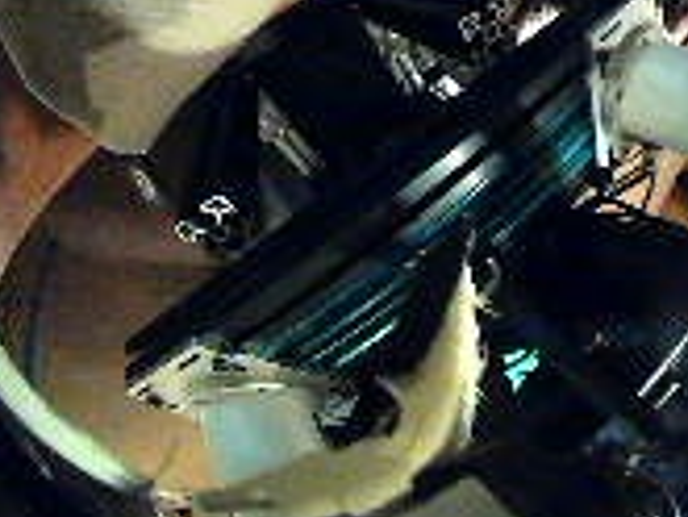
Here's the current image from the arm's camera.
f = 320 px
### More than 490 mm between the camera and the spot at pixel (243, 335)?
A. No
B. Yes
A

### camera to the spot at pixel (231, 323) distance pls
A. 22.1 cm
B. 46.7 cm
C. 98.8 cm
A

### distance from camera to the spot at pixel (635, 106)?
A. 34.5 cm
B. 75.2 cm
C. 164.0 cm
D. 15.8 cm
D

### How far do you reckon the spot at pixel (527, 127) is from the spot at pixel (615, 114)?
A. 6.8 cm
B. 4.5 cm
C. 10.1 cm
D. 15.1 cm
C

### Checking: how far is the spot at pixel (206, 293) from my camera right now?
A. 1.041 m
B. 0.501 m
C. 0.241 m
C

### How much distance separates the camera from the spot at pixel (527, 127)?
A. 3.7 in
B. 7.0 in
B

